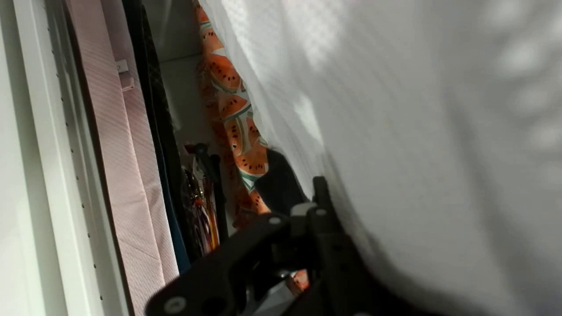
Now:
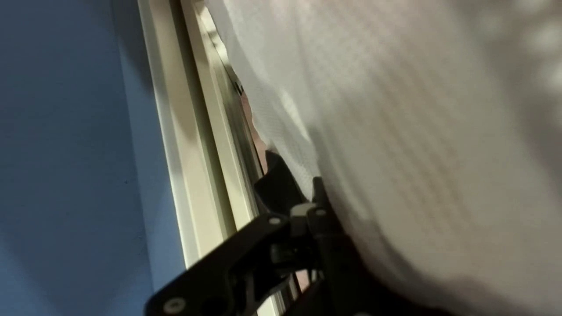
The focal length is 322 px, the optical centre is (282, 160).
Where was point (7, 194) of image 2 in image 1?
out of view
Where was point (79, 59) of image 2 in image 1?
out of view
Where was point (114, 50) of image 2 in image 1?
out of view
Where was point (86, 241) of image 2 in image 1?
out of view
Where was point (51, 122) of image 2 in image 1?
out of view
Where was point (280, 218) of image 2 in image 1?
on the gripper
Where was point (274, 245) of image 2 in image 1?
on the gripper
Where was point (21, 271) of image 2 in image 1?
out of view
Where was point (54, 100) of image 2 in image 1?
out of view
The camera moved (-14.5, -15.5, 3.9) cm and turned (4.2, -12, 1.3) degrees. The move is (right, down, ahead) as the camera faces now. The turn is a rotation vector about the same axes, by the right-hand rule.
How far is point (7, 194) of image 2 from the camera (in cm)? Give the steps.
Same point in image 1: out of view, so can't triangulate
Estimated depth: about 21.4 cm
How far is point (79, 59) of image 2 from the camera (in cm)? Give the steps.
Same point in image 1: out of view, so can't triangulate
Estimated depth: about 24.7 cm
